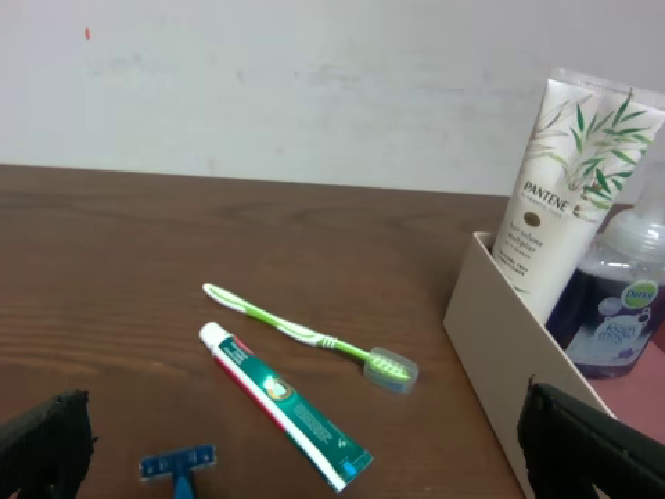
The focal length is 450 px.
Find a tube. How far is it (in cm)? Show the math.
Location: (600, 117)
Opposite edges: (505, 274), (616, 84)
Size in the image = √((616 - 505)² + (274 - 84)²) = 220 px
Physical size ≈ 12.8 cm
Distance = focal length × physical size / size in the image = 450 × 12.8 / 220 = 26.2 cm
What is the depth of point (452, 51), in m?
0.534
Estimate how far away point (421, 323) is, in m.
0.389
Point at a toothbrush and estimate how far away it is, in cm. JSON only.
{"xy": [391, 369], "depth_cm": 31.7}
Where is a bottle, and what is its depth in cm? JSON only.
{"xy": [631, 279], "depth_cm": 29.6}
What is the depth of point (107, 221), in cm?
48.9
